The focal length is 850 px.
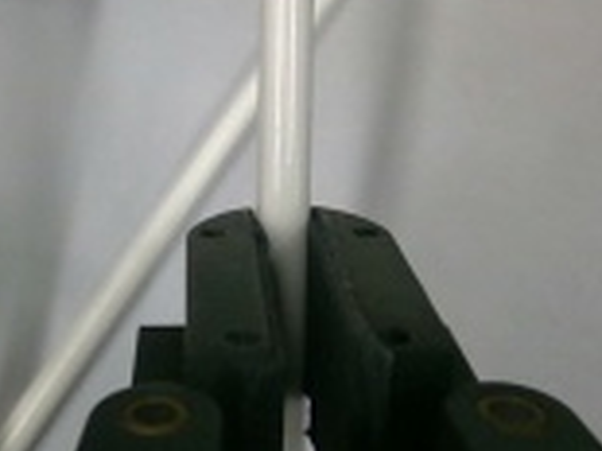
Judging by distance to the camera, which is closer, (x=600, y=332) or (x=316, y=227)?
(x=316, y=227)

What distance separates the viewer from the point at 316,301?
9.0 centimetres

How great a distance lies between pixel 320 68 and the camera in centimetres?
17.2

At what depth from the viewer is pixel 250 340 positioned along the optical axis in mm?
74

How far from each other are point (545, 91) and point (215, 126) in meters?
0.07

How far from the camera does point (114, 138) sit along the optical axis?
0.561 feet

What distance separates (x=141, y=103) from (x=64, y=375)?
5.8 cm

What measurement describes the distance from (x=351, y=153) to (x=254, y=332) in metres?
0.10

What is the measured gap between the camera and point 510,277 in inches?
6.76

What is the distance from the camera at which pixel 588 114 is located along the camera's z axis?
6.80 inches

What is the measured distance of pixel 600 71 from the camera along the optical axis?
17.3cm

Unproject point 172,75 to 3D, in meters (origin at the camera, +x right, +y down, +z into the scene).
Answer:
(-0.027, -0.031, 0.171)

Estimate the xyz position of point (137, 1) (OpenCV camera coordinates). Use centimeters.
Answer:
(-3.4, -4.6, 17.2)

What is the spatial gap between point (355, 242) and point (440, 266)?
8.4cm

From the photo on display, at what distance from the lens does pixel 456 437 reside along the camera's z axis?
0.221ft

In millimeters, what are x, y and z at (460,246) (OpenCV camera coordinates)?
(31, 4, 172)

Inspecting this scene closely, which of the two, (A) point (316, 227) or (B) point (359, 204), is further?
(B) point (359, 204)

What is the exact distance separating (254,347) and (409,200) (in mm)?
103

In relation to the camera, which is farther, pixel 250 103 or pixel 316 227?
pixel 250 103

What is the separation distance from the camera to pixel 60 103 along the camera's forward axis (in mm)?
171
